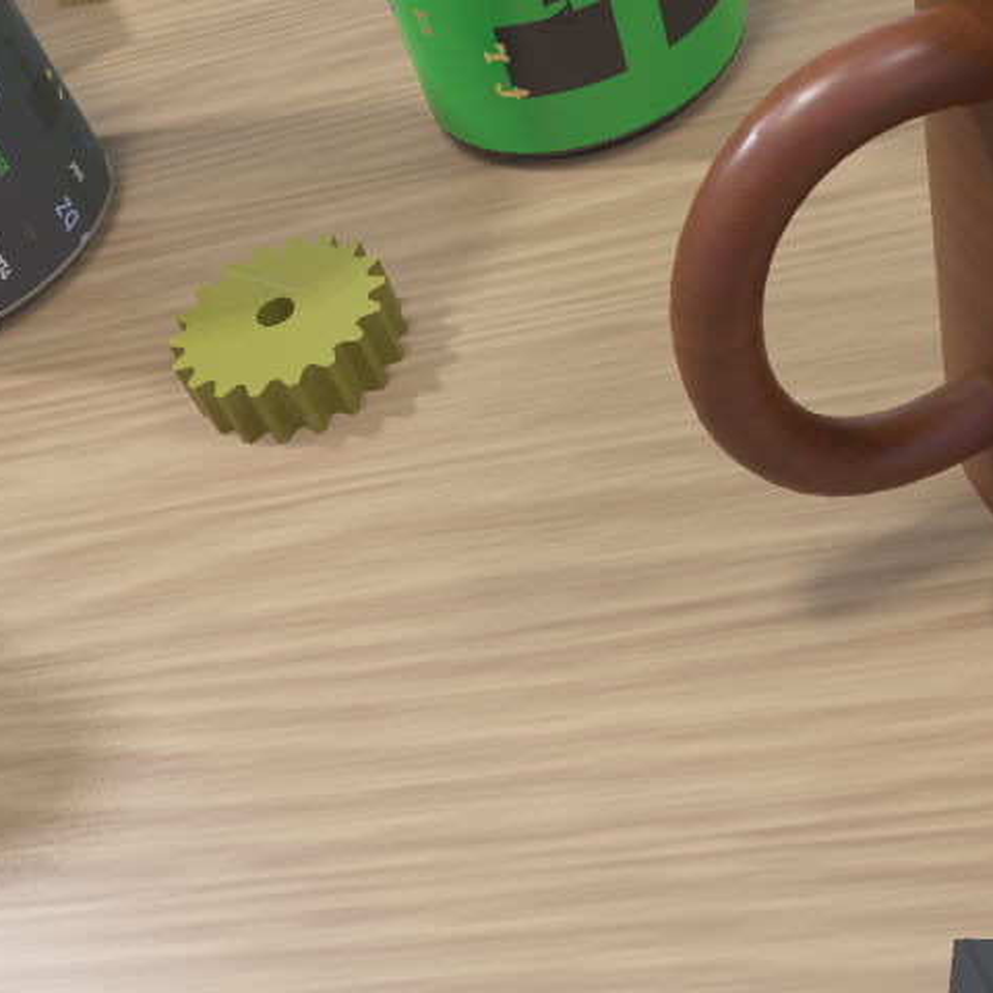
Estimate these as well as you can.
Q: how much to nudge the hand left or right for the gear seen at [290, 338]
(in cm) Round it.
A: 3 centimeters left.
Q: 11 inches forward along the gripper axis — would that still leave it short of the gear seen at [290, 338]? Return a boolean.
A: False
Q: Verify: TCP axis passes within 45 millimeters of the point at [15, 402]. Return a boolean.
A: False
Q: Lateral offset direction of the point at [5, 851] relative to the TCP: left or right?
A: Left.
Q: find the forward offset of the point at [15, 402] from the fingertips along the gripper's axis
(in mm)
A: About 144 millimeters.
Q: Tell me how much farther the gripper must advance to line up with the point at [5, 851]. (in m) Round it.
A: About 0.06 meters.
